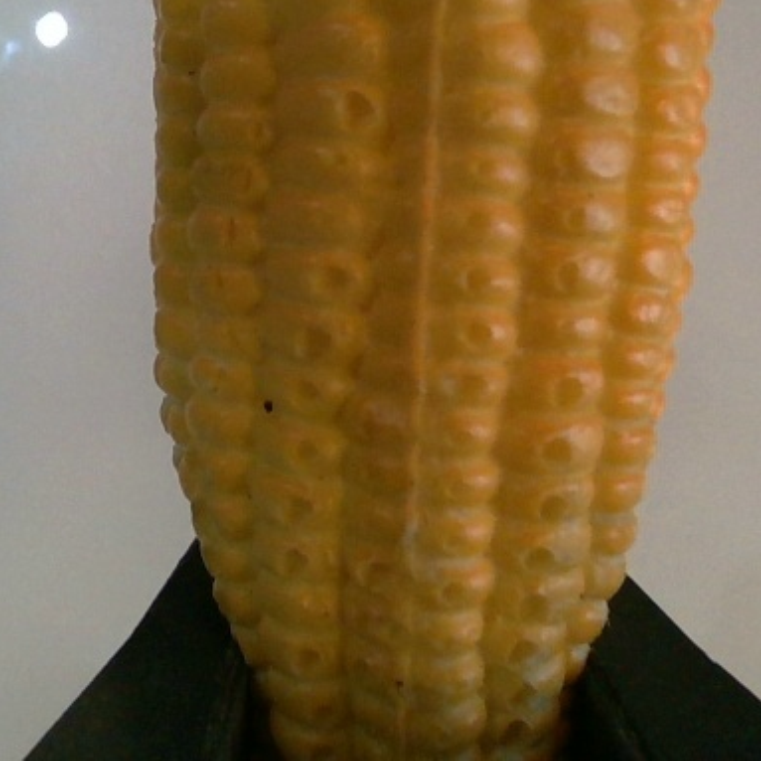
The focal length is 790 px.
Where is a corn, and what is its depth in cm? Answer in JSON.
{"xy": [438, 34], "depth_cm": 5.8}
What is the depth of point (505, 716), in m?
0.065
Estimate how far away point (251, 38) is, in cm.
6.3
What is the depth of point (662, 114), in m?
0.062
